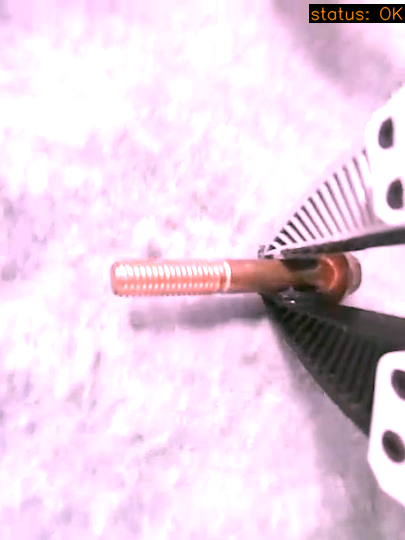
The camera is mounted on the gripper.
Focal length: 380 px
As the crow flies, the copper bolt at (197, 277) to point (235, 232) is 0.04 m.
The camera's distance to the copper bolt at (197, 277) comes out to 0.10 m.
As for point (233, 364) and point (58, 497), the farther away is point (233, 364).
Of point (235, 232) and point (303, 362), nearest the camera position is point (303, 362).
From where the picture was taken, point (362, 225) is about 0.08 m away.
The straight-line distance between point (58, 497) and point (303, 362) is 0.07 m.
